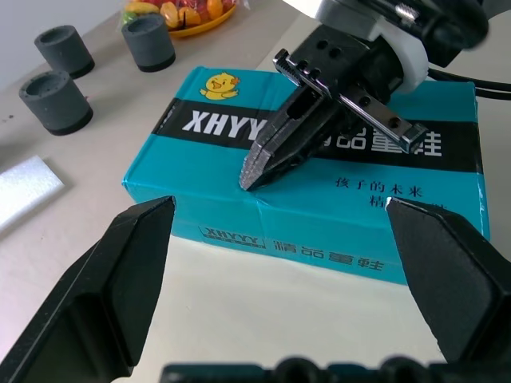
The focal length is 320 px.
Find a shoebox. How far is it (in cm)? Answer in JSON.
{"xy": [322, 217], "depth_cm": 18.0}
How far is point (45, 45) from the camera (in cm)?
42.5
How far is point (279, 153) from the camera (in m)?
0.18
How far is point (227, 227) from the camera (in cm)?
22.6
